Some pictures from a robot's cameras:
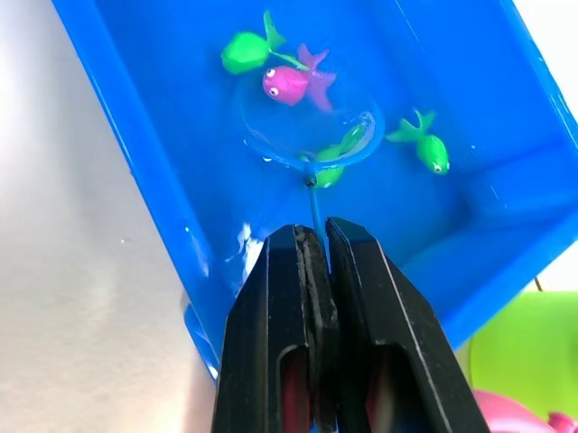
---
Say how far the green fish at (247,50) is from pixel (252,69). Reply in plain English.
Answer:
The distance of the green fish at (247,50) from pixel (252,69) is about 0.010 m.
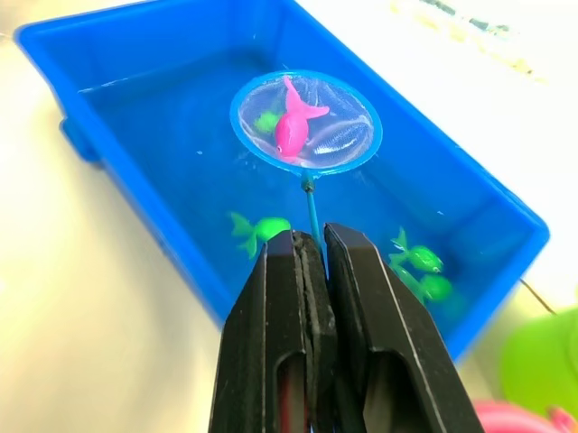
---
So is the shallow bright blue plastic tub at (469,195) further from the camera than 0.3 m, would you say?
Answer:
no
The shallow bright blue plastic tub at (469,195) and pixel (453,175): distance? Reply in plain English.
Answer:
The segment joining the shallow bright blue plastic tub at (469,195) and pixel (453,175) has a length of 0.017 m.
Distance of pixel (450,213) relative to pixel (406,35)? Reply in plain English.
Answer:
In the real scene, pixel (406,35) and pixel (450,213) are separated by 0.335 m, point to point.
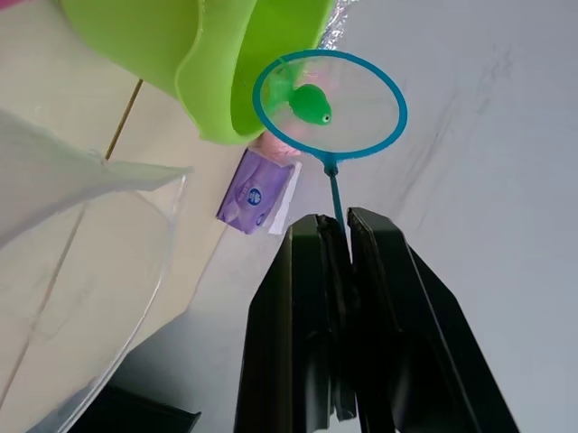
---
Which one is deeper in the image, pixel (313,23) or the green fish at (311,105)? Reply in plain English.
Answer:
From the camera's viewpoint, the farther of the green fish at (311,105) and pixel (313,23) is pixel (313,23).
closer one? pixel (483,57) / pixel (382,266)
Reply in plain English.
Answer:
Between pixel (483,57) and pixel (382,266), the one that comes first in depth is pixel (382,266).
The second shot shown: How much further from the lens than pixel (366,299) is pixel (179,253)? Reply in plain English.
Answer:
Relative to pixel (366,299), pixel (179,253) is further back by 0.098 m.
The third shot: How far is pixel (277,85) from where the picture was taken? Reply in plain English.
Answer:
The estimated depth of pixel (277,85) from the camera is 0.169 m.
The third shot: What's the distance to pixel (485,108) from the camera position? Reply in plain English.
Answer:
Relative to the camera, pixel (485,108) sits at a depth of 0.546 m.
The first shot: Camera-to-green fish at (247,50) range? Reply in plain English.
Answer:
The camera's distance to the green fish at (247,50) comes out to 0.167 m.
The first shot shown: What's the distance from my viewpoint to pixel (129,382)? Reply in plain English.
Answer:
Along the camera's viewing axis, pixel (129,382) is 0.146 m out.
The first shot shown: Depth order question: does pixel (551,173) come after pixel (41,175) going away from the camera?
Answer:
yes
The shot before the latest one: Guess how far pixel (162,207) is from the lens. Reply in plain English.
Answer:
The camera sees pixel (162,207) at a depth of 0.168 m.
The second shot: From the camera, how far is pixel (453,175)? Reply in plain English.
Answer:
The camera is separated from pixel (453,175) by 0.237 m.
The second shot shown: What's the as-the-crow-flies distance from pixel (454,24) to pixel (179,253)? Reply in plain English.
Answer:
A string stretched from pixel (454,24) to pixel (179,253) would measure 0.534 m.
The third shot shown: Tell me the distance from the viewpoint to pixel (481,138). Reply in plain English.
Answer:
The z-distance from the camera to pixel (481,138) is 0.552 m.
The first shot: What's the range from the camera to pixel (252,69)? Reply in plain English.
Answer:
The estimated depth of pixel (252,69) from the camera is 0.175 m.
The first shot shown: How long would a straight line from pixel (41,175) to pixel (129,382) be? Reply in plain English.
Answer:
From pixel (41,175) to pixel (129,382) it is 0.094 m.
